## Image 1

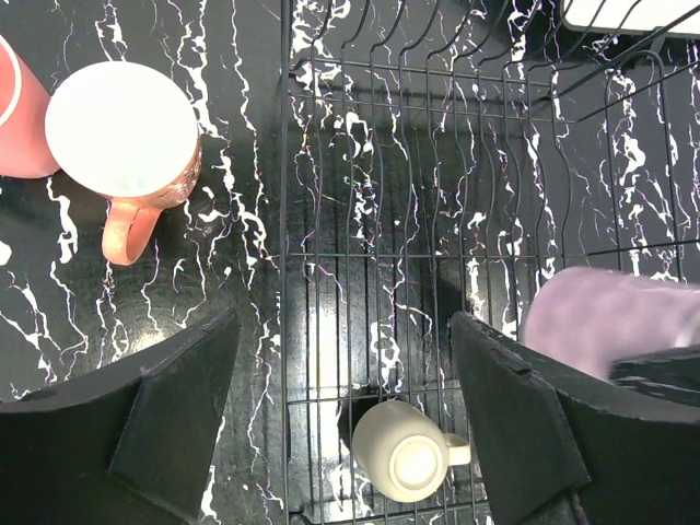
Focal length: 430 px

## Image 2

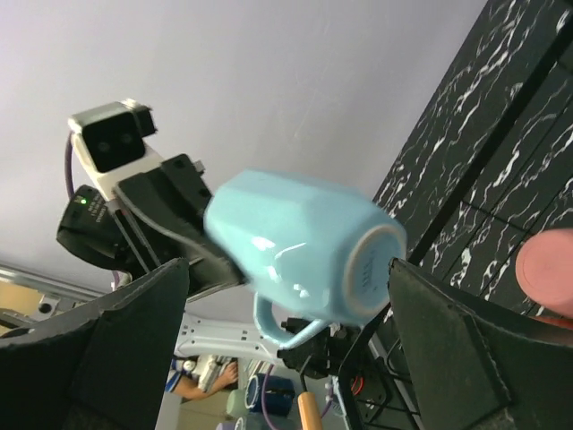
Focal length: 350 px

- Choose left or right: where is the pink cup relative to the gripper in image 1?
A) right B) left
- B) left
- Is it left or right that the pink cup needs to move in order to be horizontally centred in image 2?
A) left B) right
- A) left
